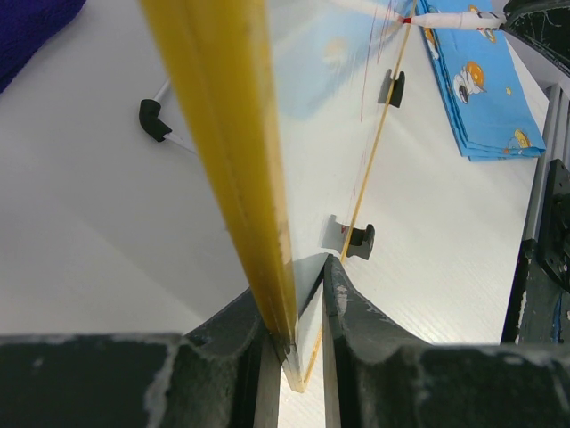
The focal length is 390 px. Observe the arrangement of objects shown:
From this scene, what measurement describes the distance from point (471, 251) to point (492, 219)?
0.208ft

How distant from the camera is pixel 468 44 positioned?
46.5cm

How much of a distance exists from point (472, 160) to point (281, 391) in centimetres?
32.5

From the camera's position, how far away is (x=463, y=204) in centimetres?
38.1

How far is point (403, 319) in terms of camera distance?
11.48 inches

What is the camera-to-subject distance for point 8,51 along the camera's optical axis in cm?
19.6

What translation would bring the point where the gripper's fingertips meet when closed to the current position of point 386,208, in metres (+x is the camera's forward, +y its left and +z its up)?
(0.168, -0.078, 0.024)

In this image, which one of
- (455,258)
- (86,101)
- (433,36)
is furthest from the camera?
(433,36)

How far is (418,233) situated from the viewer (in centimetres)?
33.0

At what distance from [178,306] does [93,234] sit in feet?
0.184

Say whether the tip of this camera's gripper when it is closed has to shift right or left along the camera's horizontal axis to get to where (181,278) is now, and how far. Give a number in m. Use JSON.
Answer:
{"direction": "left", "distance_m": 0.063}

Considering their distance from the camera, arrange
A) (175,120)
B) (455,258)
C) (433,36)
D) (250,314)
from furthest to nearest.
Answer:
(433,36) > (455,258) > (175,120) > (250,314)

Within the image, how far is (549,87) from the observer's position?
64.8 cm

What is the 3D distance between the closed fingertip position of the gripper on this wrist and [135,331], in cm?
10.0

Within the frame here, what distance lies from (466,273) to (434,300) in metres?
0.058

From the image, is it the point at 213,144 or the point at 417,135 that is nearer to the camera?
the point at 213,144

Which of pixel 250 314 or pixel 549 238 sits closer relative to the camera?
pixel 250 314

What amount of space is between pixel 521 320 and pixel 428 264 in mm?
142

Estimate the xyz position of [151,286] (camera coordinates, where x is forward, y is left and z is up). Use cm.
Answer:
(20.4, 6.9, -3.8)

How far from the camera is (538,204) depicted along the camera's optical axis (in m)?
0.463

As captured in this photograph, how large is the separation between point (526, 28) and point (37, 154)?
270 mm

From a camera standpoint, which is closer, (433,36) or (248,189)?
(248,189)

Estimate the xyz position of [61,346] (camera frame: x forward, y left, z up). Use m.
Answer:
(0.034, 0.019, -0.011)

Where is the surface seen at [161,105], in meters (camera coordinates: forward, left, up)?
(0.238, 0.075, 0.066)

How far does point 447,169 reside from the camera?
1.257 ft

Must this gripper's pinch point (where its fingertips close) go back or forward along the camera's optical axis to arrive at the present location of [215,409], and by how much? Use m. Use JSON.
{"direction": "back", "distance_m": 0.102}

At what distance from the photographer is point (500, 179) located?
43.7cm
